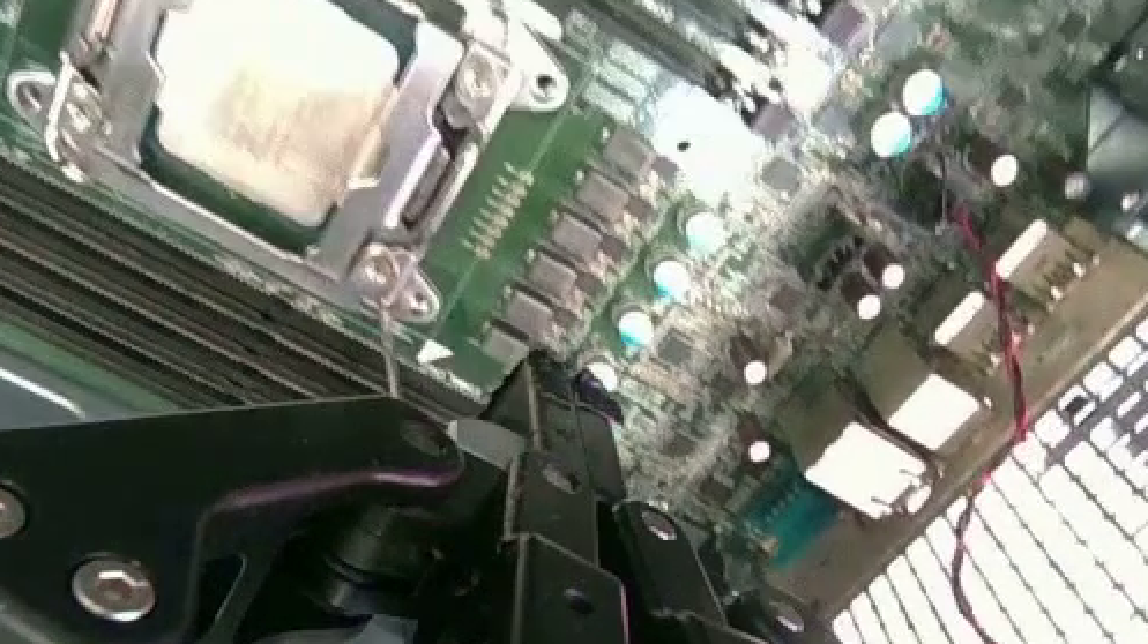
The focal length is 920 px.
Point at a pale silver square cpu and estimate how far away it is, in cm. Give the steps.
Pixel: (273, 86)
Opposite edges: (168, 26), (367, 151)
Size in pixels = √((367 − 168)² + (151 − 26)²) = 235 px
Physical size ≈ 4.5 cm
Distance = focal length × physical size ÷ size in pixels = 920 × 4.5 ÷ 235 = 17.6 cm
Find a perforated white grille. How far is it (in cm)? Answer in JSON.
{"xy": [1116, 605], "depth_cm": 15.1}
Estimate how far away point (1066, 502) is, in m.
0.170
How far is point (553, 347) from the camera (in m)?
0.220
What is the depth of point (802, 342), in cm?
21.7
